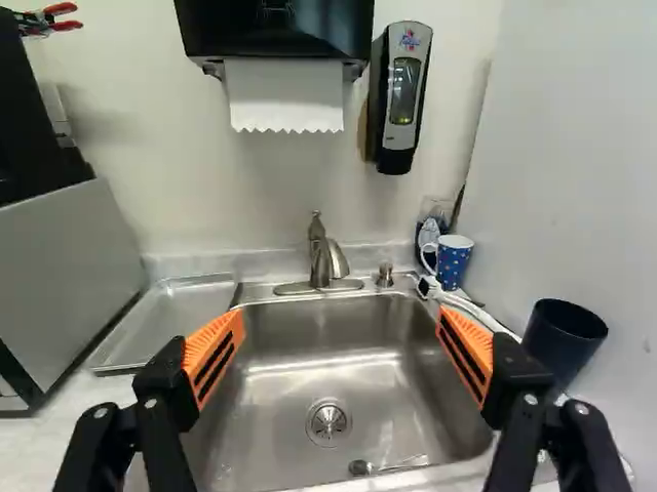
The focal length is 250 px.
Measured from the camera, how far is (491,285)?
59.8cm

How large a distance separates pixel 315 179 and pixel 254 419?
2.097 ft

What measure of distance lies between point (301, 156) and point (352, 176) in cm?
15.1

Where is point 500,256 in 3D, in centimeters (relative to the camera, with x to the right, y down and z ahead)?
(37.6, 0.3, 56.5)

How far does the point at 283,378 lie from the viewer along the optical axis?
2.250 feet

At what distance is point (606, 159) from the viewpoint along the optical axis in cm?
34.2

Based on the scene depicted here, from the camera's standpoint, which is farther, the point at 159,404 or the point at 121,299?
the point at 121,299

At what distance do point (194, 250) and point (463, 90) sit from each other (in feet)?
2.80

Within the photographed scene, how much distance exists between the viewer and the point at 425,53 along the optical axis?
0.51 m

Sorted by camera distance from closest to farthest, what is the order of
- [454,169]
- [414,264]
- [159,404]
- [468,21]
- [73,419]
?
[159,404] → [73,419] → [468,21] → [454,169] → [414,264]

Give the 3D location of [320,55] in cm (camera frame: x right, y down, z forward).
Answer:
(-2.7, -32.5, 39.5)

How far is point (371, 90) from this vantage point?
1.879ft

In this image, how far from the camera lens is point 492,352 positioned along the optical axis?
0.13 m

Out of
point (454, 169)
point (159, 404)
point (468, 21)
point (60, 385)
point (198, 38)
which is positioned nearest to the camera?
point (159, 404)

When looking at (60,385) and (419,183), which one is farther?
(419,183)

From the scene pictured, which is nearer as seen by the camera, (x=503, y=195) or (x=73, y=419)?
(x=73, y=419)

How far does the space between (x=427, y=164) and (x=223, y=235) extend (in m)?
0.63

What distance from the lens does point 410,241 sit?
79.3 centimetres

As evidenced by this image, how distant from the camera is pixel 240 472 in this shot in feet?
1.66

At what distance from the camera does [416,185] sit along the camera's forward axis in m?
0.73

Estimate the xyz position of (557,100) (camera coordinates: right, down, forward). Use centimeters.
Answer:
(37.7, -26.5, 40.8)

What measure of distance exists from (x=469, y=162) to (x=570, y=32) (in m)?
0.35

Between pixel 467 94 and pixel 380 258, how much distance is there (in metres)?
0.50
